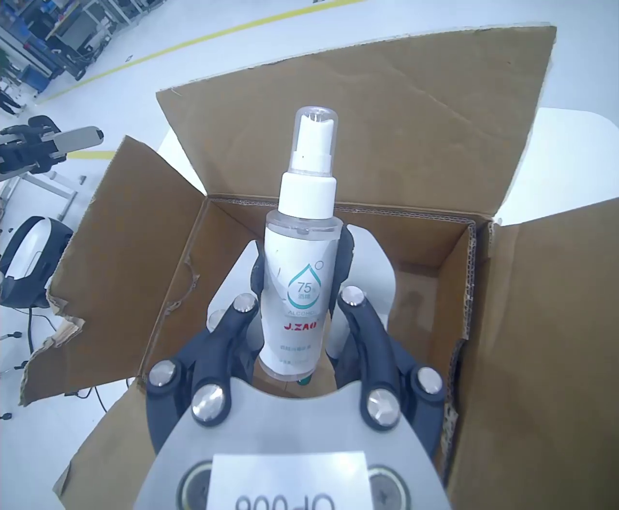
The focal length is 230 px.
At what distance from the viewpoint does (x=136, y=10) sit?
3208 mm

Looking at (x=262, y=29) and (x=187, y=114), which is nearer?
(x=187, y=114)

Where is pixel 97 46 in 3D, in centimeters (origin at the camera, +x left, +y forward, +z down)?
(316.7, 323.0, -313.0)

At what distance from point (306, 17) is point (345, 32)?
44.9 cm

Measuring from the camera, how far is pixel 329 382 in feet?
1.019

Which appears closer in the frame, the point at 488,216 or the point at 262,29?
the point at 488,216

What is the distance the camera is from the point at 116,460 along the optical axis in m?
0.193

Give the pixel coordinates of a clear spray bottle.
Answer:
[302,270]

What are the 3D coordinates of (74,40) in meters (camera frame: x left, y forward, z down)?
(3.354, 2.993, -3.063)

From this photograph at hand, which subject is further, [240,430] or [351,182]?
[351,182]

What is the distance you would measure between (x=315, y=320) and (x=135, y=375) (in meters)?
0.243

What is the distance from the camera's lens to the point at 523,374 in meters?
0.126

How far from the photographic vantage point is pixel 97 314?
0.200m

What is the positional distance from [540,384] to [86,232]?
13.07 inches

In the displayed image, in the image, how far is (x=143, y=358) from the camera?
0.246 m

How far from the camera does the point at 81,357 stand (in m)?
0.192

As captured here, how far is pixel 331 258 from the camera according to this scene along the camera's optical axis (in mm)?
115

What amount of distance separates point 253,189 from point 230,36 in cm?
237.2
